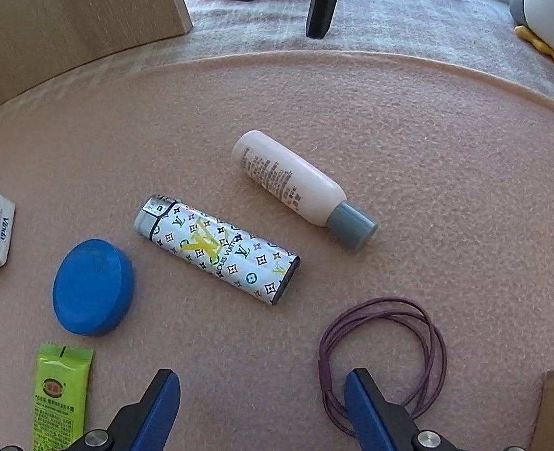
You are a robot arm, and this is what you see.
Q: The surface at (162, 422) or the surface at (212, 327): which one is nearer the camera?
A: surface at (162, 422)
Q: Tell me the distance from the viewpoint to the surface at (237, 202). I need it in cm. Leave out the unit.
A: 15.5
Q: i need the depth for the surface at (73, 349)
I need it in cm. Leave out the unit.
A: 13.7
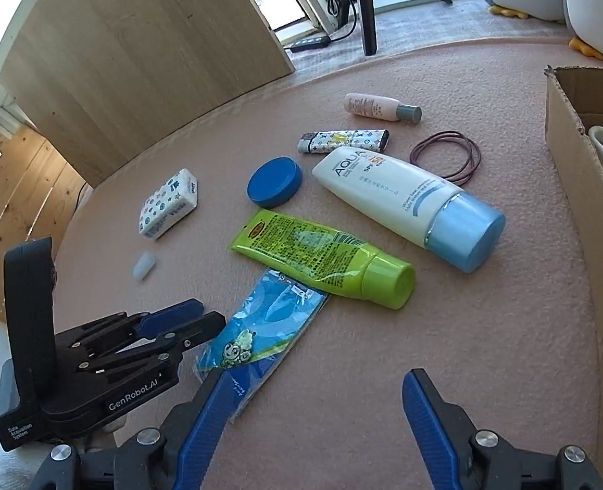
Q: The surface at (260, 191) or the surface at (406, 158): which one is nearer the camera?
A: surface at (406, 158)
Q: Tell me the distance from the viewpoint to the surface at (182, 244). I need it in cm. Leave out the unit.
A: 32.0
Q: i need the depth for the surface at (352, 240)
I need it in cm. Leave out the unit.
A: 19.7
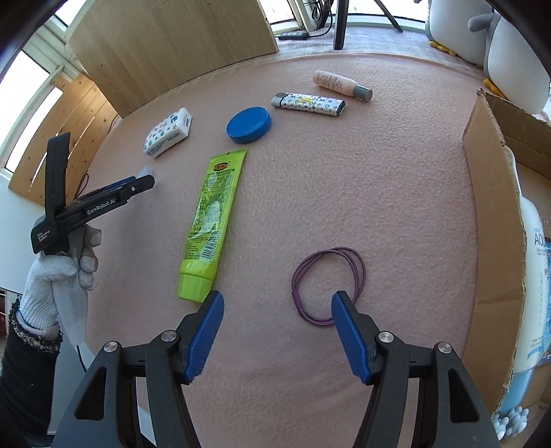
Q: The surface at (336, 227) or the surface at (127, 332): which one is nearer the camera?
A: surface at (336, 227)
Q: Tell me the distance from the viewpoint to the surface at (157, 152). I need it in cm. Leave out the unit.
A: 26.2
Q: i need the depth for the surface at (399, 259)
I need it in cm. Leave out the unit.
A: 12.9
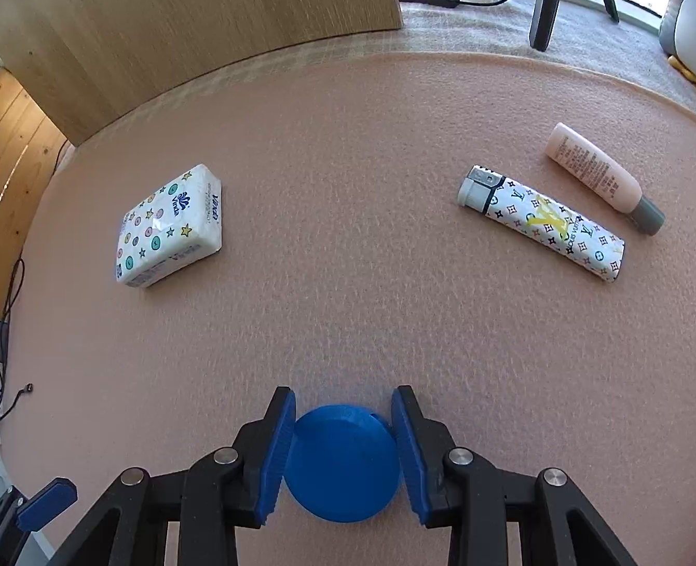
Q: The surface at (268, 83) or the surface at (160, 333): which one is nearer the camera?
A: surface at (160, 333)
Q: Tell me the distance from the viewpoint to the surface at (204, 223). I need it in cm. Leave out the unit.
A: 15.7
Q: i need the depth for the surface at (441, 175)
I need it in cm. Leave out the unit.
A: 15.0
